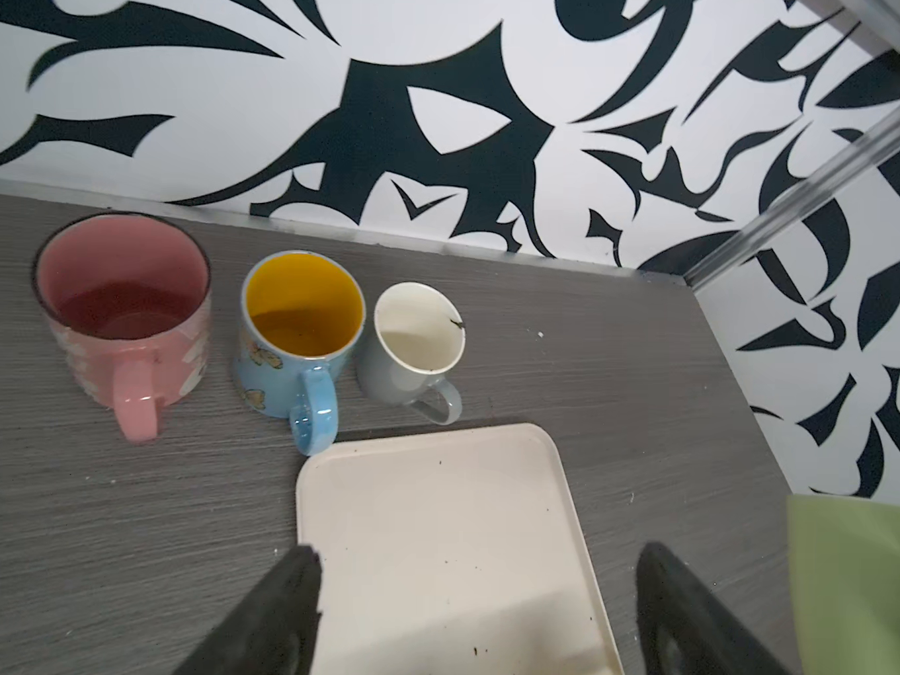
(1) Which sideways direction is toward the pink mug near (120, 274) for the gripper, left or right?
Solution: left
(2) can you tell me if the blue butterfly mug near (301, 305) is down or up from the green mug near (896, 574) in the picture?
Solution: up
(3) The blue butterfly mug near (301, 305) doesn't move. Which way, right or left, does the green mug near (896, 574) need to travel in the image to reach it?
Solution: left
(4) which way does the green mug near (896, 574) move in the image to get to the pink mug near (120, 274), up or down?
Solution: up
